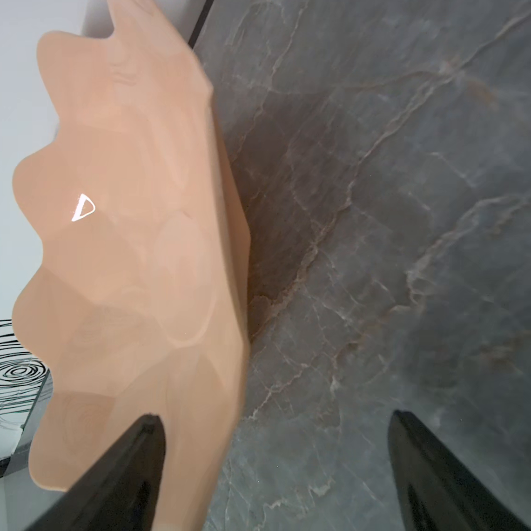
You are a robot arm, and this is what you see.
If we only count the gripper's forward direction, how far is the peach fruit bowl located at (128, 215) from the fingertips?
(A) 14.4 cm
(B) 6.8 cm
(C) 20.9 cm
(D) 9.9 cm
A
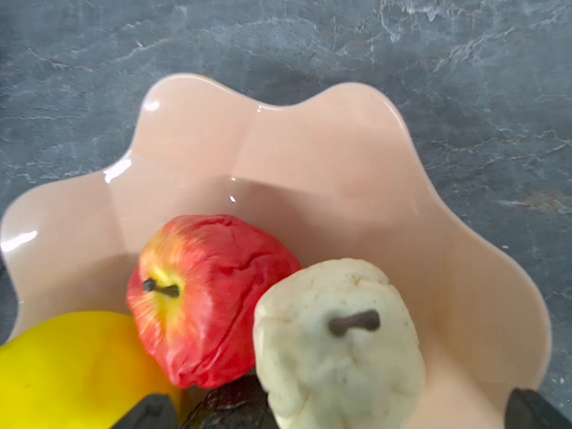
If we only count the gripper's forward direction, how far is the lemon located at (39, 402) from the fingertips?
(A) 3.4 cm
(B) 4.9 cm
A
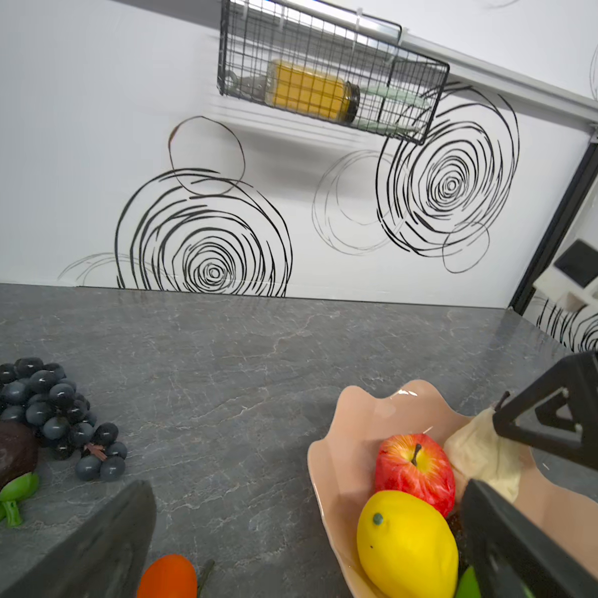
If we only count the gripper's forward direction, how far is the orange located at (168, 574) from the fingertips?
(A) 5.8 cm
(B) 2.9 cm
A
